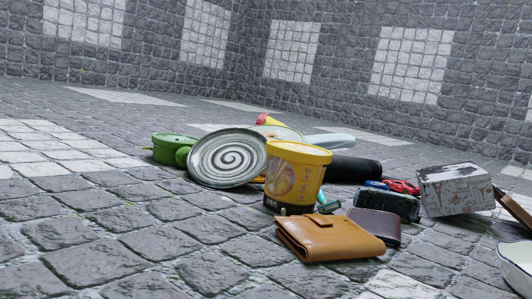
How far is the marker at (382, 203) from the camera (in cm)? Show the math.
Opposite edges: (355, 194), (420, 216)
Real size across the line of sight: about 13.8 cm
Apparent size = sqrt((420 - 355)^2 + (216 - 194)^2) = 69 px
Focal length: about 380 px
Depth = focal length * real size / apparent size = 380 * 13.8 / 69 = 76.0 cm
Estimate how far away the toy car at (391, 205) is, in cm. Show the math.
Opposite edges: (353, 198), (419, 212)
Real size across the line of sight: about 12.8 cm
Apparent size = sqrt((419 - 353)^2 + (212 - 198)^2) = 67 px
Depth = focal length * real size / apparent size = 380 * 12.8 / 67 = 72.6 cm
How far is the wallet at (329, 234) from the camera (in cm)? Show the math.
Opposite edges: (274, 216), (385, 251)
Real size across the line of sight: about 16.9 cm
Apparent size = sqrt((385 - 274)^2 + (251 - 216)^2) = 116 px
Depth = focal length * real size / apparent size = 380 * 16.9 / 116 = 55.4 cm
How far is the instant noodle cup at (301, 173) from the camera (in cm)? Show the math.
Opposite edges: (297, 142), (297, 214)
Real size across the line of sight: about 13.0 cm
Apparent size = 214 - 142 = 72 px
Depth = focal length * real size / apparent size = 380 * 13.0 / 72 = 68.6 cm
